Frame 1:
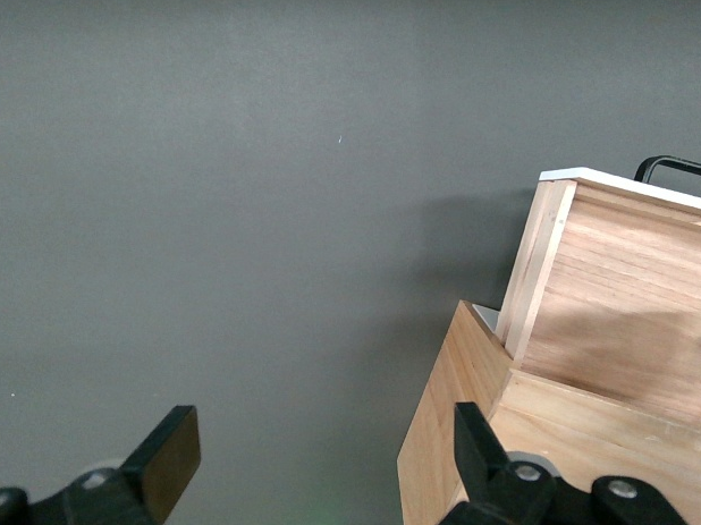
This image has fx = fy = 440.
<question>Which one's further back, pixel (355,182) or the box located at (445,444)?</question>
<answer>pixel (355,182)</answer>
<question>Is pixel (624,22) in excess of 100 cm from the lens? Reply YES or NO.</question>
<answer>NO</answer>
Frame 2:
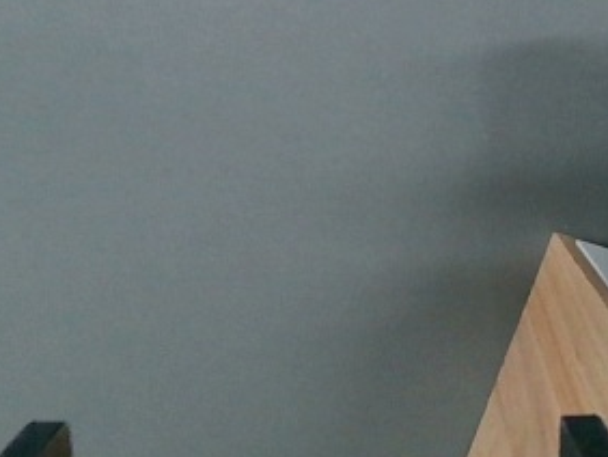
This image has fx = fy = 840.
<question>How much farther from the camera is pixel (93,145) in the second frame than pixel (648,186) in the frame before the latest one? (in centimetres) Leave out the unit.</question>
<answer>22.8</answer>
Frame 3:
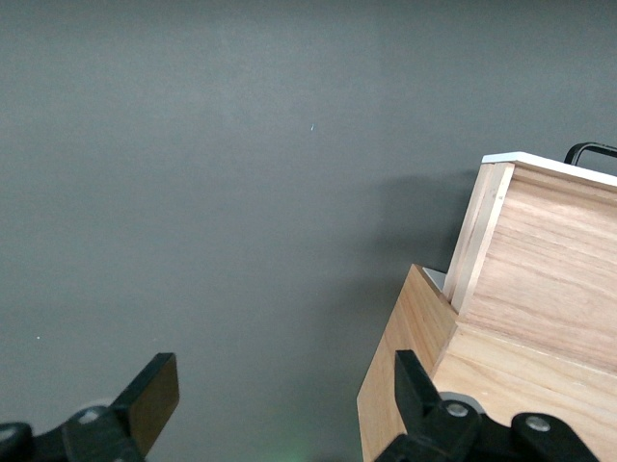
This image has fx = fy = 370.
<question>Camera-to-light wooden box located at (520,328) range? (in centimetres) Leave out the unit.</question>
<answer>46.3</answer>
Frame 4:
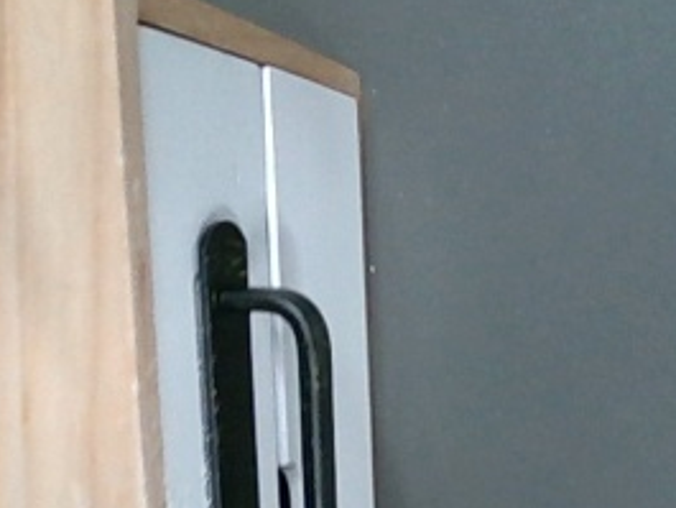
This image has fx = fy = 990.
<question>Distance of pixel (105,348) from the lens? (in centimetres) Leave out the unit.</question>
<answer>26.0</answer>
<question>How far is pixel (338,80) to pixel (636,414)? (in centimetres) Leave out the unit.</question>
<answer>19.4</answer>
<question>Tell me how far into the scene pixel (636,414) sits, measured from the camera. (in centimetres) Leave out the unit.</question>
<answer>42.4</answer>
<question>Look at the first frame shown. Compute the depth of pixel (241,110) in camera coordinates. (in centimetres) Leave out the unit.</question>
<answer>53.0</answer>
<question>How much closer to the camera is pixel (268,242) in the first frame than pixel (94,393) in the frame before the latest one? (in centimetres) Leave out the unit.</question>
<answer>9.6</answer>
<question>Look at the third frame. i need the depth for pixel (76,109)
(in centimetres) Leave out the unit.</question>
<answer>54.6</answer>
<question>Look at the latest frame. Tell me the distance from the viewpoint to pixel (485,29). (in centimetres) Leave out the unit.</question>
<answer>44.1</answer>
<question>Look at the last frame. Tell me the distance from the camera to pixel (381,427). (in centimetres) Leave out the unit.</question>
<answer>46.0</answer>
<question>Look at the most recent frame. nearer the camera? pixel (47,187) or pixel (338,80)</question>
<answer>pixel (47,187)</answer>
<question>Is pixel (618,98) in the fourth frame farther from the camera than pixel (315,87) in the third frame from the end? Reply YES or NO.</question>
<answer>NO</answer>
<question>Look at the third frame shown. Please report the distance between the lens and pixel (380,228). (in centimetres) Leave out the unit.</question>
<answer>56.7</answer>
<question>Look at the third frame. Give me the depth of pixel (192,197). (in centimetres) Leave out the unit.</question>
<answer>56.9</answer>
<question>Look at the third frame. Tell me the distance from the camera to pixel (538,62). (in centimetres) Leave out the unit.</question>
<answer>50.2</answer>
